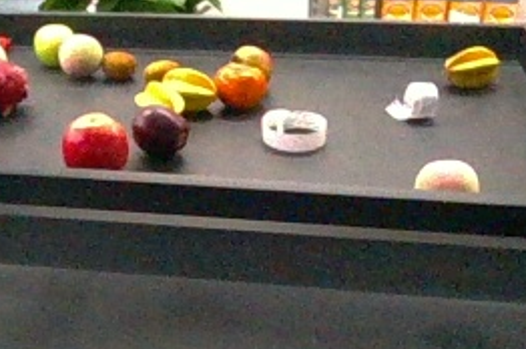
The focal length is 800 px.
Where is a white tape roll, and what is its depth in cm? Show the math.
Location: (290, 131)
Edges: (264, 130), (326, 130)
Size in the image = 326 − 264 = 62 px
True size ≈ 9.3 cm
Distance = focal length × true size ÷ size in the image = 800 × 9.3 ÷ 62 = 120.0 cm
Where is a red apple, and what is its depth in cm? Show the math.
Location: (93, 143)
Edges: (63, 141), (127, 141)
Size in the image = 127 − 63 = 64 px
True size ≈ 8.7 cm
Distance = focal length × true size ÷ size in the image = 800 × 8.7 ÷ 64 = 108.7 cm
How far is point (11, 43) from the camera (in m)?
1.607
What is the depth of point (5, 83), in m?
1.265
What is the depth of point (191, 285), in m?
0.885
